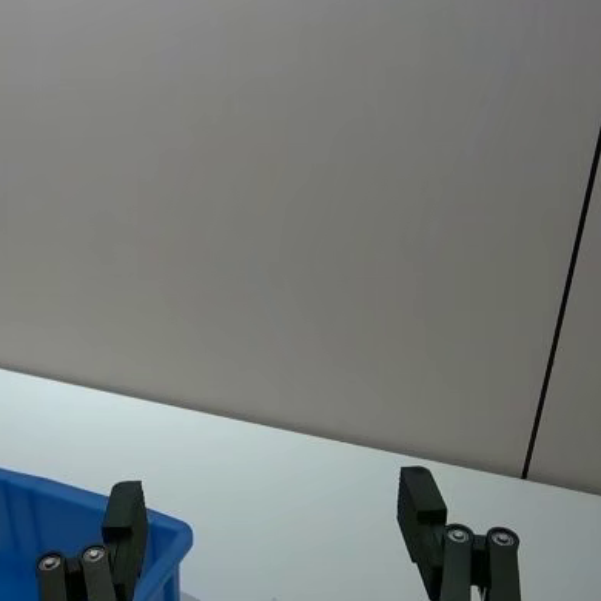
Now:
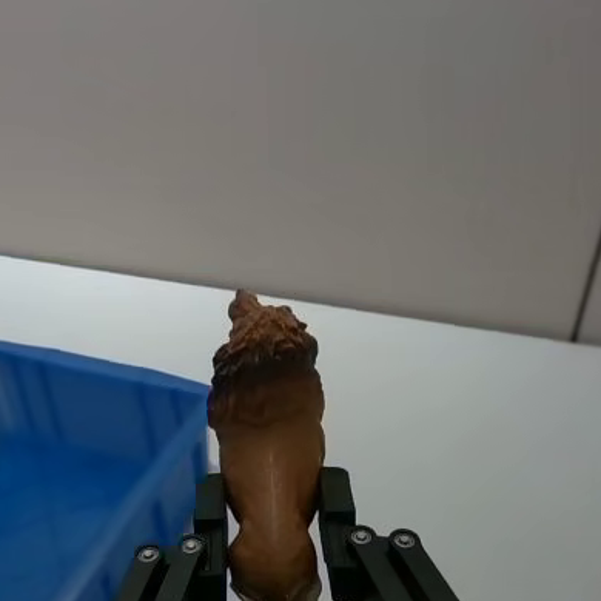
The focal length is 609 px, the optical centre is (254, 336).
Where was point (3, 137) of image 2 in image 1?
[11, 265]
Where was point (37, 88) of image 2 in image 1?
[46, 226]
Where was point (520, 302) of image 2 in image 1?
[474, 439]
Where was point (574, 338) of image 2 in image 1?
[524, 475]
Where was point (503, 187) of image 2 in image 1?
[456, 337]
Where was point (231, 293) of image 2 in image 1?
[211, 417]
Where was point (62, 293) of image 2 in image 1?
[53, 410]
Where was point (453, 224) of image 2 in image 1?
[413, 367]
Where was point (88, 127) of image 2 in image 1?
[89, 261]
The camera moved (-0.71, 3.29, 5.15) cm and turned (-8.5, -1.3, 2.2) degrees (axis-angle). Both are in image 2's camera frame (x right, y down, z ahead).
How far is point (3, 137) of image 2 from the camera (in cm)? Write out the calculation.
Match in image 1: (11, 265)
Lens distortion: small
Corrected for the turn = (11, 265) rotated by (8.5, 1.3, -2.2) degrees = (16, 182)
Parallax in y = 182 − 137 = 45 px
Pixels from centre = 182 − 336 = -154 px
Depth = (focal length × move down − pixels from centre × move ahead) ÷ parallax = (609 × 3.29 − (-154) × 5.15) ÷ 45 = (2003.61 − (-793.1)) ÷ 45 = 2796.71 ÷ 45 = 62.1 cm
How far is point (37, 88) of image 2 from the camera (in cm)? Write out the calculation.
Match in image 1: (46, 226)
Lens distortion: small
Corrected for the turn = (46, 226) rotated by (8.5, 1.3, -2.2) degrees = (48, 139)
Parallax in y = 139 − 88 = 51 px
Pixels from centre = 139 − 336 = -197 px
Depth = (focal length × move down − pixels from centre × move ahead) ÷ parallax = (609 × 3.29 − (-197) × 5.15) ÷ 51 = (2003.61 − (-1014.55)) ÷ 51 = 3018.16 ÷ 51 = 59.2 cm
